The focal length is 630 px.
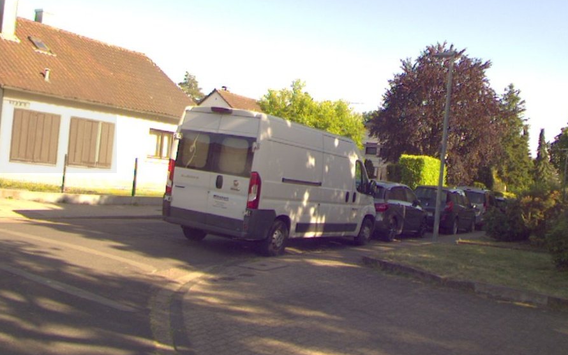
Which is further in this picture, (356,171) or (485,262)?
(356,171)

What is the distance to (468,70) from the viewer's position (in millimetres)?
49125

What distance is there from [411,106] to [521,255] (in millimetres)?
37361

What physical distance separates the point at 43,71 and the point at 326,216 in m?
14.0

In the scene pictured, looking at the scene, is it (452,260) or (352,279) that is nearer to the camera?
(352,279)

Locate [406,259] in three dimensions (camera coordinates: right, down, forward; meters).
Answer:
(2.09, 1.33, 10.59)

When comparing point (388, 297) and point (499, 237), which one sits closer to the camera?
point (388, 297)

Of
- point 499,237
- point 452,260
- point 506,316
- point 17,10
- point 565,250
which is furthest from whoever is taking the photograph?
point 17,10

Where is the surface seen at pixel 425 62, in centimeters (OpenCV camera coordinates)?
(1132, -889, 4997)

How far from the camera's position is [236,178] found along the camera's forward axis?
1087 cm

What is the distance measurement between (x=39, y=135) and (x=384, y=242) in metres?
12.3

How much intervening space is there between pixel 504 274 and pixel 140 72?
2236 cm

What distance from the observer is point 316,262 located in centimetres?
1078

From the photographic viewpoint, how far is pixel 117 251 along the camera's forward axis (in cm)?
1001

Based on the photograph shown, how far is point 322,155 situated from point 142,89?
16.2 m

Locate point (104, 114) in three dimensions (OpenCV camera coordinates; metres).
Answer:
(-6.67, -2.27, 23.79)

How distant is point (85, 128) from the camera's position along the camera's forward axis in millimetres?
23294

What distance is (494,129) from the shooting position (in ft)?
162

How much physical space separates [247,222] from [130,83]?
58.7 ft

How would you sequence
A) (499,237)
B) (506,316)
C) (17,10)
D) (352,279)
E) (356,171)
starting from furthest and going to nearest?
1. (17,10)
2. (499,237)
3. (356,171)
4. (352,279)
5. (506,316)

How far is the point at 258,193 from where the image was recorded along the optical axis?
34.9ft

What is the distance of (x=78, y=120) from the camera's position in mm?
22984

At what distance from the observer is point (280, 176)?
11.2 m
